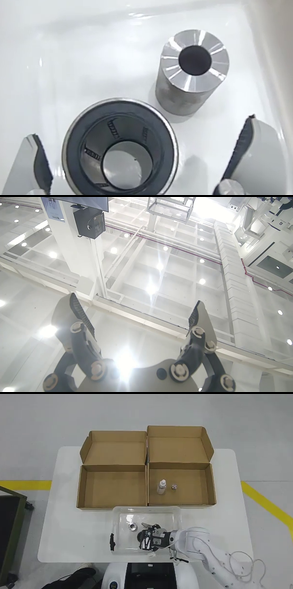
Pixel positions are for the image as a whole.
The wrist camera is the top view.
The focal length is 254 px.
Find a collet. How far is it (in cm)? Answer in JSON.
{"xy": [182, 95], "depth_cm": 14.2}
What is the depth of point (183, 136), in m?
0.181
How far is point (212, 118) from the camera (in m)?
0.184
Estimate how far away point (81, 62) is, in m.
0.192
